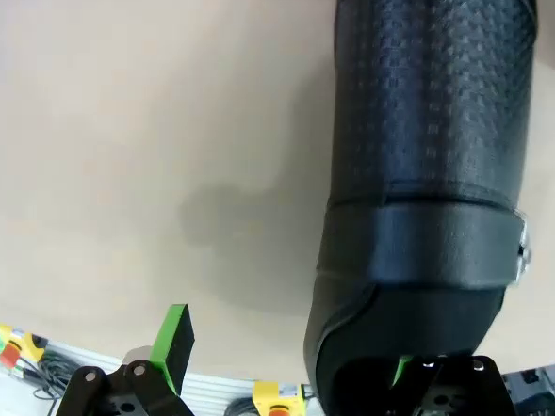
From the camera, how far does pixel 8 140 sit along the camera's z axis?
0.156 metres

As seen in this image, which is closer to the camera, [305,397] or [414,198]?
[414,198]

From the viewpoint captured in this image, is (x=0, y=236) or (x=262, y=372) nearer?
(x=0, y=236)

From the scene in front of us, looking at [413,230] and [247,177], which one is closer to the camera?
[413,230]

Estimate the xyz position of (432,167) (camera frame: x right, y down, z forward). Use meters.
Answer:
(0.039, -0.010, 0.079)

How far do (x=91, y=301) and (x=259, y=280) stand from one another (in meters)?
0.136

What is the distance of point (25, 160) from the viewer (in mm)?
163

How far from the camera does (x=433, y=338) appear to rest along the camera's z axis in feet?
0.272

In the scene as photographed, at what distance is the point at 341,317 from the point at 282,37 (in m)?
0.110

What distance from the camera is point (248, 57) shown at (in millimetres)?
135

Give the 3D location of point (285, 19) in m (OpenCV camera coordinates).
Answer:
(0.003, -0.077, 0.126)

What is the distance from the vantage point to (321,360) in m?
0.105

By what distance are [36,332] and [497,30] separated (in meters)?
0.406

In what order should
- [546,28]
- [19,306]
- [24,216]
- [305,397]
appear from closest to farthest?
[546,28] < [24,216] < [19,306] < [305,397]

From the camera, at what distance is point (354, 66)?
97mm

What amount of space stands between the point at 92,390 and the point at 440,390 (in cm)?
10.4

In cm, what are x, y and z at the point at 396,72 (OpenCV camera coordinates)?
(3.3, -3.7, 8.5)

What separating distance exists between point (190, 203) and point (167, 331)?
0.076 meters

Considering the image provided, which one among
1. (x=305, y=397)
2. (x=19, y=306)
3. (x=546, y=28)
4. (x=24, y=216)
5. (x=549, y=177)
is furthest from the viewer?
(x=305, y=397)

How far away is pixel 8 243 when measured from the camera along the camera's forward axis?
0.201 metres

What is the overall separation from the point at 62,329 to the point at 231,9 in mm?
295

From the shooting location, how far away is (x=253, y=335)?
237 mm

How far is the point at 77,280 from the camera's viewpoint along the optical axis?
0.708 feet
